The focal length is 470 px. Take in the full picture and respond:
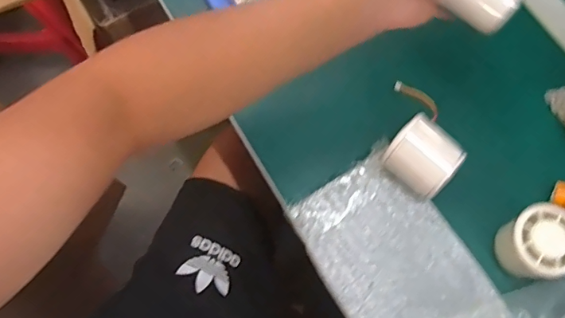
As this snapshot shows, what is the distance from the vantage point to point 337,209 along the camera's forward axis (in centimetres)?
44.2

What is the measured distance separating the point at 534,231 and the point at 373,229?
5.57 inches

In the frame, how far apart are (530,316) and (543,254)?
68 mm

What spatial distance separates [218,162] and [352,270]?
310 mm

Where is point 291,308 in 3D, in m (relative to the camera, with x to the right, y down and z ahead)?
(0.016, 0.217, 0.686)

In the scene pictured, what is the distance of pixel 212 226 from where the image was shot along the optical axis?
67.1cm

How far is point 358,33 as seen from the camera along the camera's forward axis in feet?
1.19

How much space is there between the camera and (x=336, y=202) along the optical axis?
444 mm

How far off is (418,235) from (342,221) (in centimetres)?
7.4

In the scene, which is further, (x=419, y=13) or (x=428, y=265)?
(x=428, y=265)

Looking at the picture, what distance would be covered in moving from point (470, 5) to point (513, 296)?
0.26m

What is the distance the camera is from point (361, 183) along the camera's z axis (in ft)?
1.46

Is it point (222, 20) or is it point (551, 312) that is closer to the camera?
point (222, 20)

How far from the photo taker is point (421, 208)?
17.22 inches

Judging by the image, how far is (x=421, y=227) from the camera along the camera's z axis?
431 millimetres

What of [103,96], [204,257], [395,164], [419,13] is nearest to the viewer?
[103,96]

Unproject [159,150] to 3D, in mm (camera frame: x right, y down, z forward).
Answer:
(-216, -17, 881)

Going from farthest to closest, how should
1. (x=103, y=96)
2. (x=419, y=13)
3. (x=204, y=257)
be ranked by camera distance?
(x=204, y=257), (x=419, y=13), (x=103, y=96)

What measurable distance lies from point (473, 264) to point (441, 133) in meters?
0.13

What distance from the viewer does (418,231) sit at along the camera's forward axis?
430 mm

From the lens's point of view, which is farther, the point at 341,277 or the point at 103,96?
the point at 341,277

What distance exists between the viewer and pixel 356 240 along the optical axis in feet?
1.42

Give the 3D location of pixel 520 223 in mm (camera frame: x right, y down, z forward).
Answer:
(202, 55, 371)
